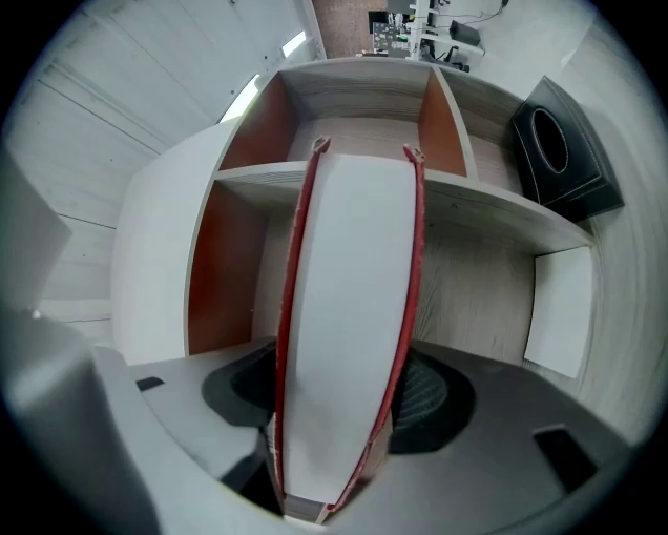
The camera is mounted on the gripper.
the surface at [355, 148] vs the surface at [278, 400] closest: the surface at [278, 400]
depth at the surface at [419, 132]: 23.5 cm
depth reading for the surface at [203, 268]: 16.4 cm
